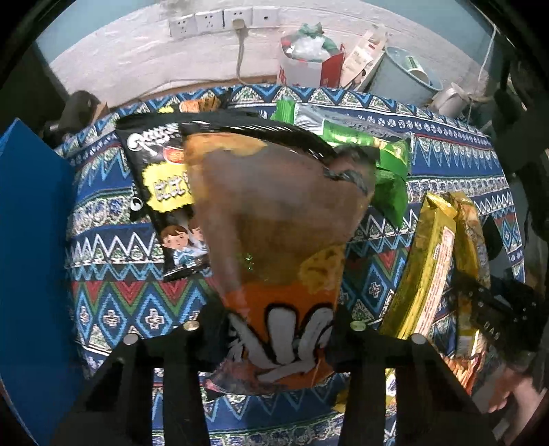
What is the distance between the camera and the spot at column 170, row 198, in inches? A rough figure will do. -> Depth: 4 inches.
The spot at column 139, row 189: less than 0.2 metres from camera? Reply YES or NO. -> YES.
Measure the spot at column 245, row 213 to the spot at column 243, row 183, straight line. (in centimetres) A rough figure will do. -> Straight line: 1 centimetre.
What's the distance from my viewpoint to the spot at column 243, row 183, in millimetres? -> I'd estimate 71 millimetres.
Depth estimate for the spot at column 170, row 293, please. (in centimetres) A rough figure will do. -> Its depth is about 14 centimetres.
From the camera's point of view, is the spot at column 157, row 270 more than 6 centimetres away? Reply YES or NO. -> YES.
